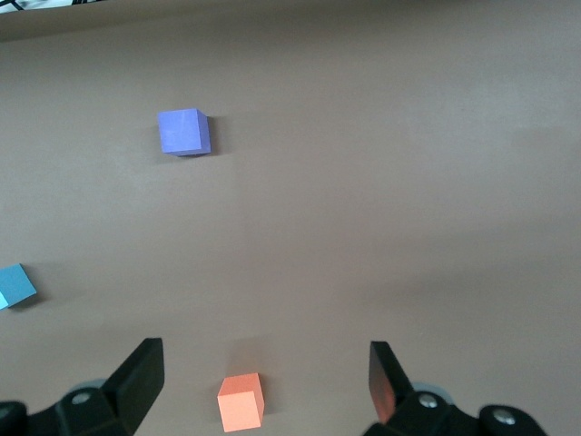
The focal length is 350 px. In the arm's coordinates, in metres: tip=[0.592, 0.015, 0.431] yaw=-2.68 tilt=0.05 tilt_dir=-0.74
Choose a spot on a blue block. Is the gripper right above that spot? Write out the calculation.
Blue block: at (184, 131)
Spot straight below the gripper: (289, 238)
Gap right in the picture ≈ -0.152 m
Gap up in the picture ≈ 0.168 m
Picture right, in the arm's axes = (cos(yaw), sin(yaw)) = (cos(-2.68), sin(-2.68)) = (-0.895, -0.445)
Picture up, in the arm's axes = (-sin(yaw), cos(yaw)) = (0.445, -0.895)
Move = gap right × picture right + gap up × picture up = -0.152 × (-0.895, -0.445) + 0.168 × (0.445, -0.895) = (0.211, -0.083) m
Goal = tip + move = (0.592, 0.015) + (0.211, -0.083) = (0.803, -0.068) m
Length of the move = √(0.211² + (-0.083)²) = 0.227 m
Lined up (within 0.02 m)? 0.227 ≥ 0.02, so no
